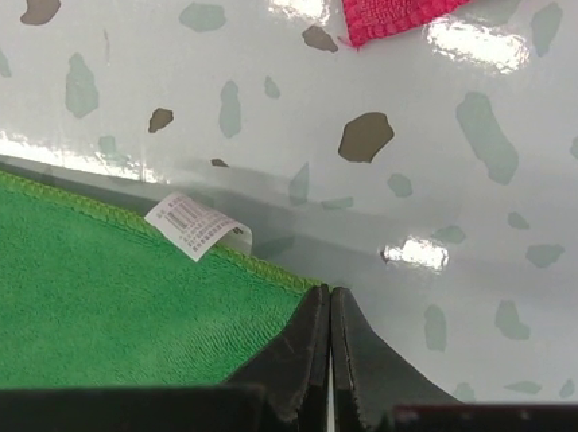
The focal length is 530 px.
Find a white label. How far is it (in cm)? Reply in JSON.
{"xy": [197, 226], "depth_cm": 16.5}
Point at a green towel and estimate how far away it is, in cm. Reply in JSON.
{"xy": [57, 296], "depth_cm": 19.8}
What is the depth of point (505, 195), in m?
0.175
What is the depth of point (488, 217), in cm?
17.8
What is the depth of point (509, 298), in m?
0.188
